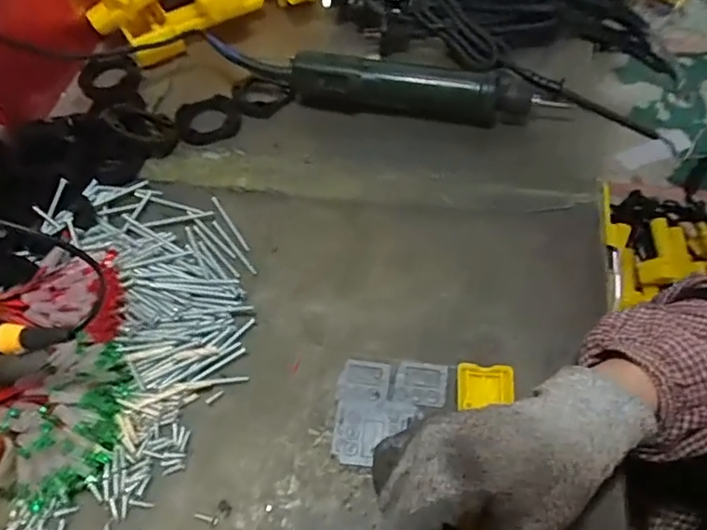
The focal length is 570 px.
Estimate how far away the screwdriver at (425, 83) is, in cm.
51.6
